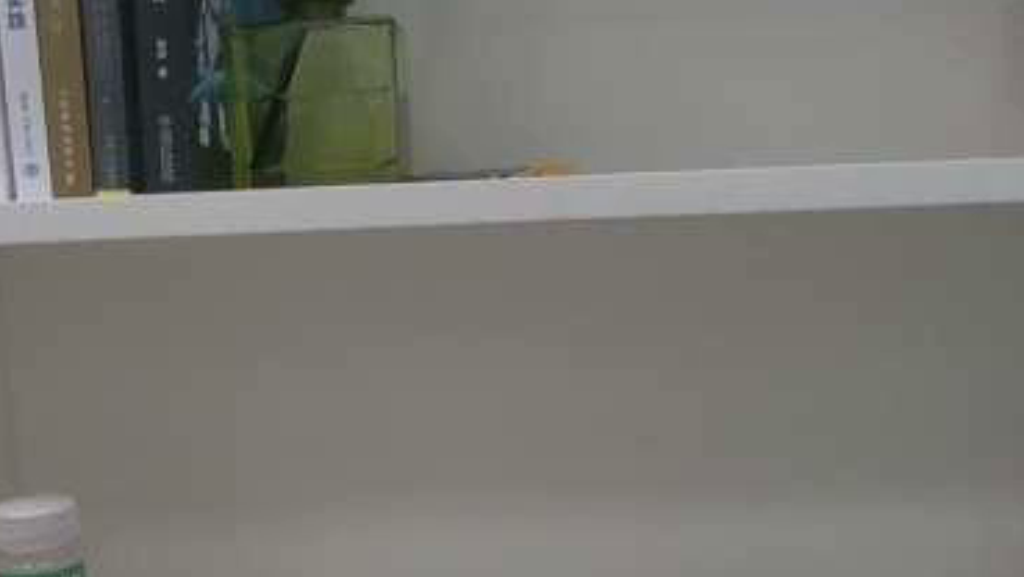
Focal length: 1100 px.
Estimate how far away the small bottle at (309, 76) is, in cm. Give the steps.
Real size ≈ 9.0 cm
Edges: (226, 82), (397, 71)
Size in the image = √((397 − 226)² + (82 − 71)²) = 171 px
Depth = focal length × real size ÷ size in the image = 1100 × 9.0 ÷ 171 = 57.9 cm
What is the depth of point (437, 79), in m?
0.69
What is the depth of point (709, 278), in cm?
69.9
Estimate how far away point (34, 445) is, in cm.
72.7
